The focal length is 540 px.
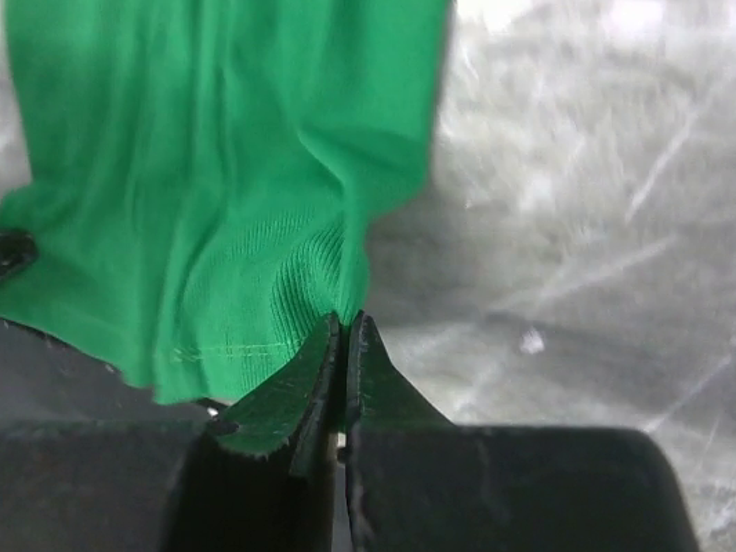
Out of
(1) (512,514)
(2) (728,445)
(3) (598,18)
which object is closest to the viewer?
(1) (512,514)

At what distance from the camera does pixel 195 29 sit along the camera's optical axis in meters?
0.194

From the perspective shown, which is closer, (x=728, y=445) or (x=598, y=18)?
(x=598, y=18)

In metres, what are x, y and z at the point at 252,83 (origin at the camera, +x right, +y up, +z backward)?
(-0.041, 0.068, -0.189)

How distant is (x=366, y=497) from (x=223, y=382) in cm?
19.6

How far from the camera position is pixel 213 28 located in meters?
0.189

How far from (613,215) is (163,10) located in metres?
0.174

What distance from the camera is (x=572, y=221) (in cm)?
16.7

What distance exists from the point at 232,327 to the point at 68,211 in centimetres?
9.8

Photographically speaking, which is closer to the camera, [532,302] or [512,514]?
[512,514]

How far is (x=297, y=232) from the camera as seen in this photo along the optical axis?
187 millimetres

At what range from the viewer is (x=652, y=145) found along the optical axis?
153 mm

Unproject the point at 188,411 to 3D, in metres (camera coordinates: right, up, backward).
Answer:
(-0.084, -0.063, -0.254)

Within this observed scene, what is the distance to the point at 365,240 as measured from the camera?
0.644 feet

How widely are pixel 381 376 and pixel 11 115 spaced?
24.0 cm

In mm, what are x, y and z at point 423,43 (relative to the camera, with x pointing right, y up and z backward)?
(17, 72, -167)

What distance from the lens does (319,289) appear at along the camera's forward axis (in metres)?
0.178

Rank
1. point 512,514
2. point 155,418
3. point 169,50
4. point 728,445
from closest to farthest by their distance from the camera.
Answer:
point 512,514, point 728,445, point 169,50, point 155,418

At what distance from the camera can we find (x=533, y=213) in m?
0.171

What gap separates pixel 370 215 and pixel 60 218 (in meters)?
0.147

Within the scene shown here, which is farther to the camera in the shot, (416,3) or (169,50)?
(169,50)

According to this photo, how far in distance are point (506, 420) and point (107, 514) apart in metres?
0.181

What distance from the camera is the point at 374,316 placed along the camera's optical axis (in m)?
0.204
